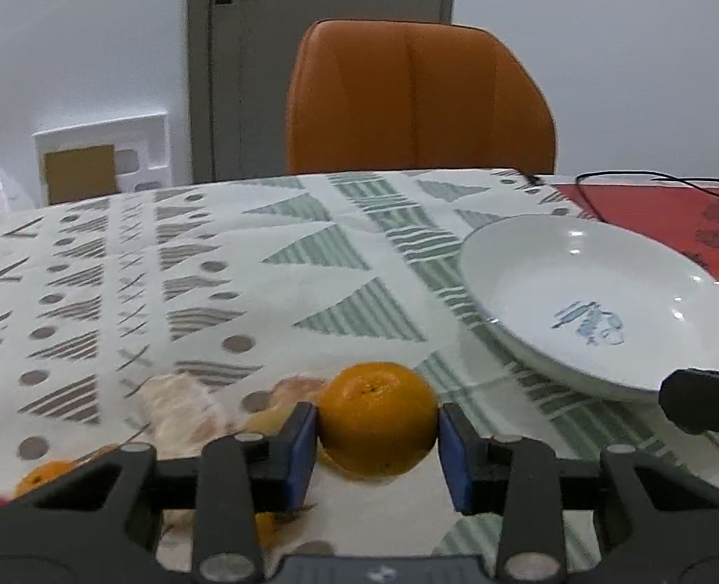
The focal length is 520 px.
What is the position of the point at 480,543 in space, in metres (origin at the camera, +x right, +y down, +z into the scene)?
(0.050, 0.106, 0.196)

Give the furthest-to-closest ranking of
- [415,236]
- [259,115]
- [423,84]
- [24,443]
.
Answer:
[259,115] > [423,84] > [415,236] > [24,443]

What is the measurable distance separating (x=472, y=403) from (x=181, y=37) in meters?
1.534

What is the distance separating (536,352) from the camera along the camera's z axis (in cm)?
25.3

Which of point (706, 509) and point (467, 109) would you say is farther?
point (467, 109)

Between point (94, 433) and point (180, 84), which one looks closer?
point (94, 433)

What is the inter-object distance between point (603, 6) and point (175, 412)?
1.199m

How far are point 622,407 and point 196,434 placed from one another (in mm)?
229

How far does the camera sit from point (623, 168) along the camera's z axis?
3.369 feet

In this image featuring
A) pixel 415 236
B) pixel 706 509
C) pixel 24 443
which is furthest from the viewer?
pixel 415 236

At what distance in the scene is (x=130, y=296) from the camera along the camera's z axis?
0.331m

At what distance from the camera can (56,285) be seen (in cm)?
34.0

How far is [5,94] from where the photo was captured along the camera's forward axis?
1.280 metres

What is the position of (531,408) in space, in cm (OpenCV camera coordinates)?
(9.3, 6.3, 26.5)

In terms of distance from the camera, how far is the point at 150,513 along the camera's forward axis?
8.3 cm

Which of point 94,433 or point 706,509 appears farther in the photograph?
point 94,433

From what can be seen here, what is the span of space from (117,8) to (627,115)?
143.5 cm

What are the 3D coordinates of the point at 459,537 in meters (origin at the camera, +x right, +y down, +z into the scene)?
(0.041, 0.103, 0.199)

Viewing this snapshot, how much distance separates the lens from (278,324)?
316 millimetres

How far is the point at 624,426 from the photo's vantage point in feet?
0.835

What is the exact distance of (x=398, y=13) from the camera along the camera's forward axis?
1556 mm

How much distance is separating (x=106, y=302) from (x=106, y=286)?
0.022 m

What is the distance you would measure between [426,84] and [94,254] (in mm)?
612
